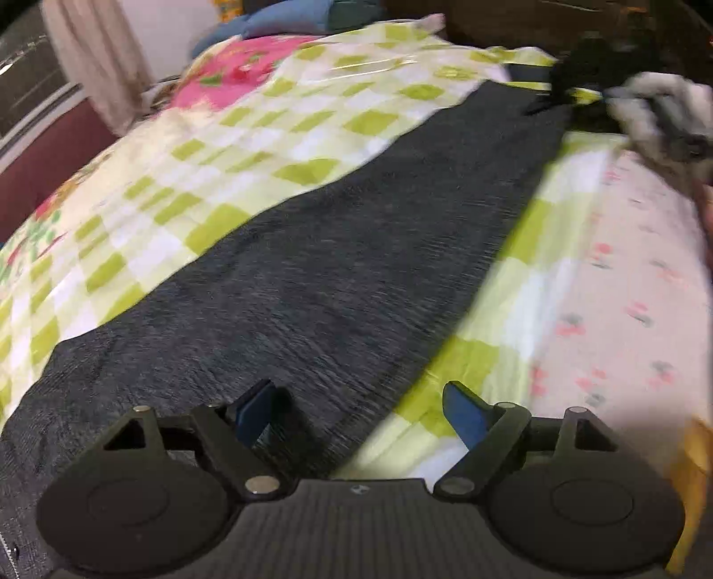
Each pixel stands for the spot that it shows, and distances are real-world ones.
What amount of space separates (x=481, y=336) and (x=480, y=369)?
0.056ft

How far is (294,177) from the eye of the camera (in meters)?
0.293

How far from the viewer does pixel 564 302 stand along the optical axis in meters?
0.130

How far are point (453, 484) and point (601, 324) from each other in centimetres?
9.9

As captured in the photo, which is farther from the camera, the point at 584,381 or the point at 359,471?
the point at 359,471

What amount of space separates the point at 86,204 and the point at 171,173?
0.792 ft

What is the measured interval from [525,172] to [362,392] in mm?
194

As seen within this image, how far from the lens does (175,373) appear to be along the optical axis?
0.163 meters

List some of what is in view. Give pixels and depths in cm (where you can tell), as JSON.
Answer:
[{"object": "green-and-white checked sheet", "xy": [311, 133], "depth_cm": 37.0}, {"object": "blue pillow", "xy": [290, 17]}, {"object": "pink cherry-print sheet", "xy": [624, 290], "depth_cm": 11.4}]

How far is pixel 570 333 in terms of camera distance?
0.118 m

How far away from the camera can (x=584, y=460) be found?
0.059 m

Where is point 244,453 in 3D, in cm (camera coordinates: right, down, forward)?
(-2.8, 3.4, 7.1)

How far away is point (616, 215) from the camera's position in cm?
14.1

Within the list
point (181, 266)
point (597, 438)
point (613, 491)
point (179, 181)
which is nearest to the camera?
point (613, 491)

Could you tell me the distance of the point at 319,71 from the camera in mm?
507

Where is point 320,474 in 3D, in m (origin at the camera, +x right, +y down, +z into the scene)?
(-0.018, 0.071, 0.131)

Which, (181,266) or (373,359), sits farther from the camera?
(181,266)

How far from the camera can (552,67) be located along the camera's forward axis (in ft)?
0.732
